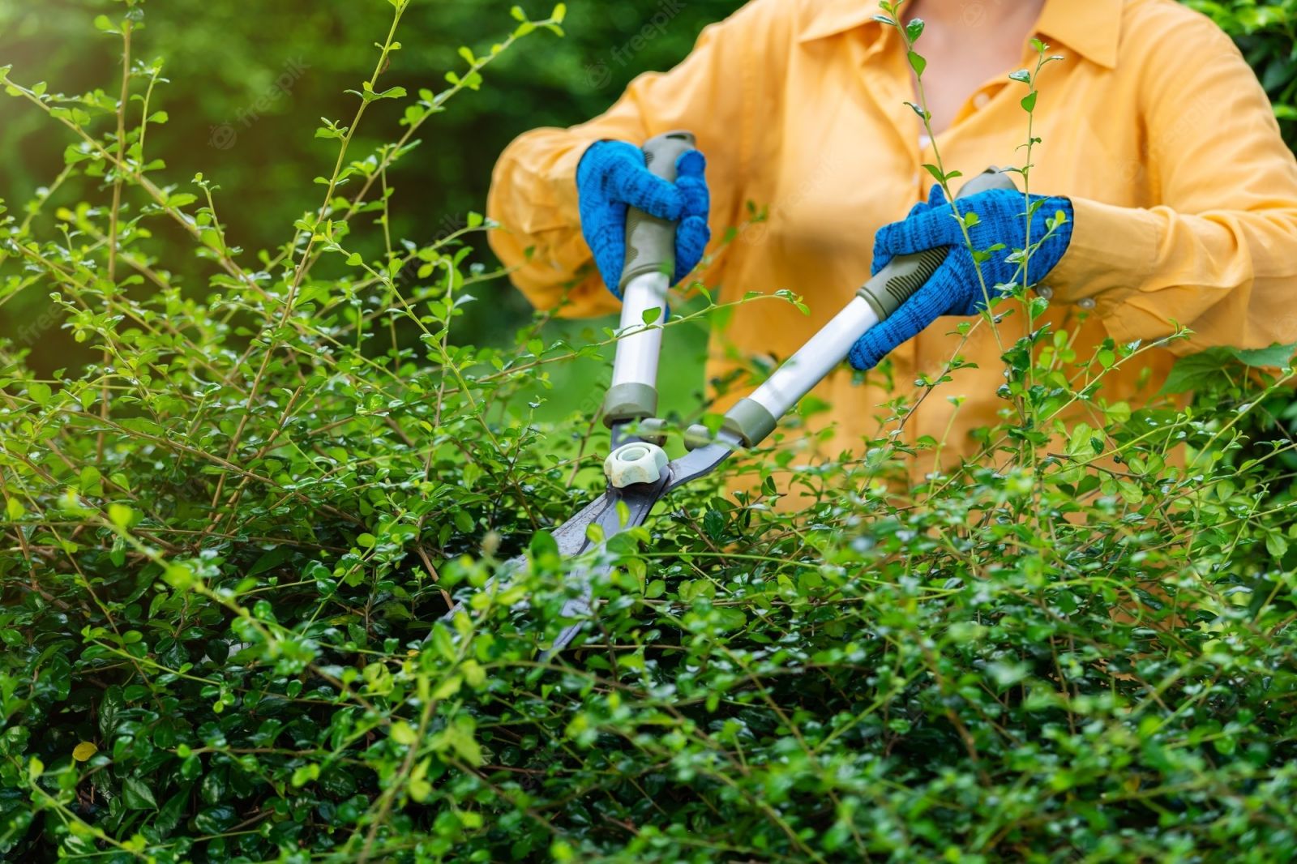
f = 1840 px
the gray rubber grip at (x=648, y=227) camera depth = 127 centimeters
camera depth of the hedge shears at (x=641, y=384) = 111 centimeters
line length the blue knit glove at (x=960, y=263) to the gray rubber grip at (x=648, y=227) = 22 centimeters
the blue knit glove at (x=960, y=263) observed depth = 117 centimeters
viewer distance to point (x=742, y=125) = 149 centimeters
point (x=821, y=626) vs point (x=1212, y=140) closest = point (x=821, y=626)
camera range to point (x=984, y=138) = 138 centimeters
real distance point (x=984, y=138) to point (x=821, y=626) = 54 centimeters
